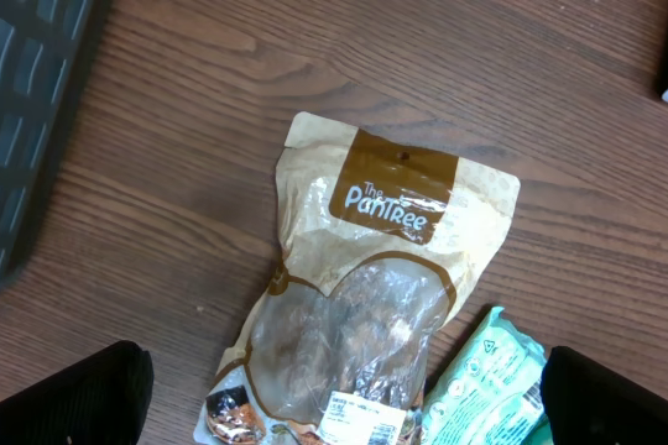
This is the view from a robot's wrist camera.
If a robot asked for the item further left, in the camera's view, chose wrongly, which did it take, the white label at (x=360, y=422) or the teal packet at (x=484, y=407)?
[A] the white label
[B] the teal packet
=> [B] the teal packet
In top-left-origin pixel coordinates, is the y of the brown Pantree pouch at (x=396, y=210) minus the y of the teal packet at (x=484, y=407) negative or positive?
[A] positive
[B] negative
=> [B] negative
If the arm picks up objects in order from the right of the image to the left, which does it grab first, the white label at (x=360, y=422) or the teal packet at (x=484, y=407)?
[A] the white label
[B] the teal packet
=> [B] the teal packet
